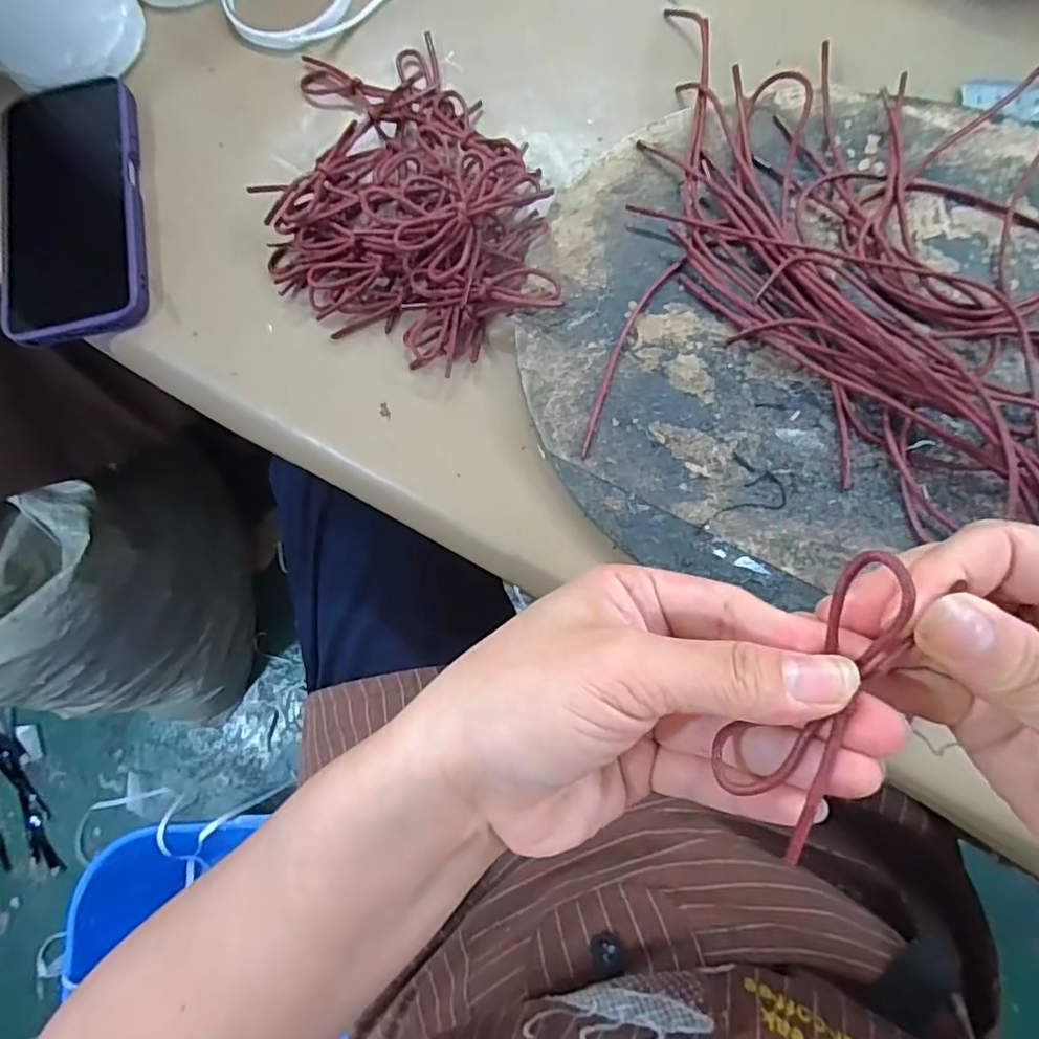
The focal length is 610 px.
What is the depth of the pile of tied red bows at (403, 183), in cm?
31.7
